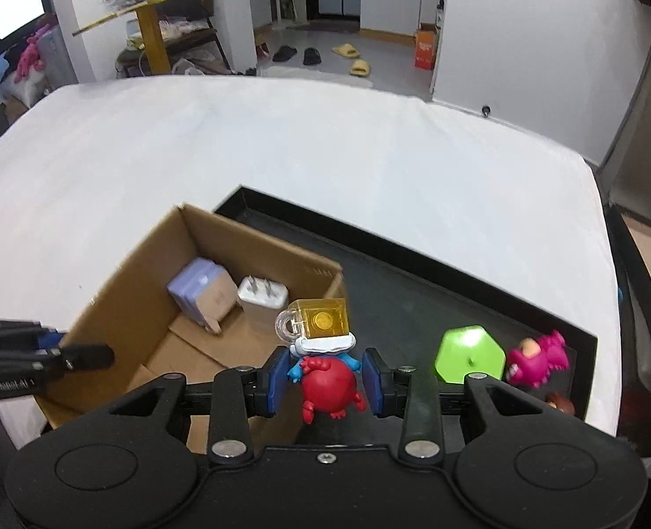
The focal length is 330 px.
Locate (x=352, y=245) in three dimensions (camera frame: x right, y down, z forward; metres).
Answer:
(0.028, -0.019, 0.336)

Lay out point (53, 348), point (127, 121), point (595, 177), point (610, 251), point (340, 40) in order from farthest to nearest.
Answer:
point (340, 40) > point (595, 177) > point (127, 121) > point (610, 251) > point (53, 348)

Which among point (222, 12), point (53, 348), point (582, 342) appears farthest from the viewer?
point (222, 12)

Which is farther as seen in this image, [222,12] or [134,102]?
[222,12]

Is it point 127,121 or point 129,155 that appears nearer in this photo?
point 129,155

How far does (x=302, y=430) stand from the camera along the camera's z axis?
240 millimetres

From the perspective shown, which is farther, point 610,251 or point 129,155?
point 129,155

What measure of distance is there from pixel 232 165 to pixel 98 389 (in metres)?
0.352

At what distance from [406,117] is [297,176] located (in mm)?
246

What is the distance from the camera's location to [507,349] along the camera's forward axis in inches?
10.52

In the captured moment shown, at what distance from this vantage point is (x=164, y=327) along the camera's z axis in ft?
0.913

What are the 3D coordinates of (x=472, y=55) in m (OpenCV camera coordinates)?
(0.642, -0.928, 1.132)

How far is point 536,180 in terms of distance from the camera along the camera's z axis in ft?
1.384

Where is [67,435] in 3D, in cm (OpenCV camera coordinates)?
(-5.4, 3.5, 4.5)

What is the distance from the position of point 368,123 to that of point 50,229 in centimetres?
56.1

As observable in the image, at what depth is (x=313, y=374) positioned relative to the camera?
0.404 ft

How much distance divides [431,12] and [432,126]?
88.87 inches

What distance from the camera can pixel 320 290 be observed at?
8.98 inches

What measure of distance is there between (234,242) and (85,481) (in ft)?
0.704

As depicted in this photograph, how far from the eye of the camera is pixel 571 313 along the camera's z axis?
0.945 ft

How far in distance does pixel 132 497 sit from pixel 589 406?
1.178 feet

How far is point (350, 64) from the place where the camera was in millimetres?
1819

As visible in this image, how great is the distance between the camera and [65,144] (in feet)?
1.905
